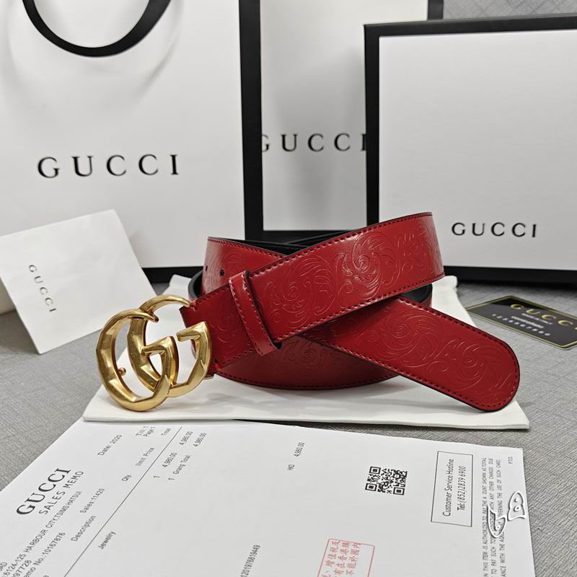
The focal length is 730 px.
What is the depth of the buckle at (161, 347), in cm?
39.2
